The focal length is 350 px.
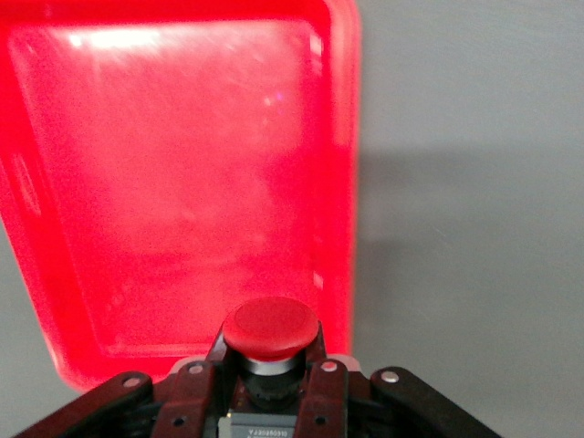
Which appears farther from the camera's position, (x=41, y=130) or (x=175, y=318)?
(x=175, y=318)

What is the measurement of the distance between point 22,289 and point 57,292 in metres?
0.043

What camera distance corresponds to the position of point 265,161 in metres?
0.277

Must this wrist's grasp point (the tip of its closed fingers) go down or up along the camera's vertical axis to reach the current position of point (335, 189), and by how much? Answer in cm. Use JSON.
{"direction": "up", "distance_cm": 8.8}

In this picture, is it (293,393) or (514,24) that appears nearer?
(293,393)

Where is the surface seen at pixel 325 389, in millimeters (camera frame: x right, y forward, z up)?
(9, 103, -48)

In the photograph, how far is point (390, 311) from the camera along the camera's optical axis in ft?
1.084

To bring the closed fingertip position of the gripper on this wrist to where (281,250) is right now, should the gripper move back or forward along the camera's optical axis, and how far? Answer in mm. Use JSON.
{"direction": "forward", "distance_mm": 141}

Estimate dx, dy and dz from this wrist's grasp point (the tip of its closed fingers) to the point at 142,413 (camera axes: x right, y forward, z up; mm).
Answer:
(-35, -59, 5)

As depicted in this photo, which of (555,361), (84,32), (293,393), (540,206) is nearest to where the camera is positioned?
(293,393)

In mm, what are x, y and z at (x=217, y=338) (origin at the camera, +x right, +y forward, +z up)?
(-32, 146, -48)

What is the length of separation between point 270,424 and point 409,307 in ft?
0.737

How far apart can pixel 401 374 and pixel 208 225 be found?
219 millimetres

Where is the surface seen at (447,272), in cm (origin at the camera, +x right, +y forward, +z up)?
(13.7, 31.6, -4.4)

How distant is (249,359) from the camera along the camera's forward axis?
5.12 inches

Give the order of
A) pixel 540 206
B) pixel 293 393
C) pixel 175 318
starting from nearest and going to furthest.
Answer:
pixel 293 393, pixel 540 206, pixel 175 318

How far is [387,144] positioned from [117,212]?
22.5cm

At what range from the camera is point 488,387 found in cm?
36.7

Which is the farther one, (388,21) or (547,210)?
(547,210)

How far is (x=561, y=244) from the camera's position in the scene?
308 mm

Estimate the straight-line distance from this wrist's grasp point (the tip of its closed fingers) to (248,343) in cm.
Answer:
4.0

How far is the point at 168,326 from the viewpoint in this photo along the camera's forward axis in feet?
1.095

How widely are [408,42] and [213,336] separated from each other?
299 mm

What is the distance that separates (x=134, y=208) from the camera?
0.290 m

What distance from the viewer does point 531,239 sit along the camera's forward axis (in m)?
0.306

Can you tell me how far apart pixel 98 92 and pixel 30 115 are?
0.055 meters

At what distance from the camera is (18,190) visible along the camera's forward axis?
0.266 m
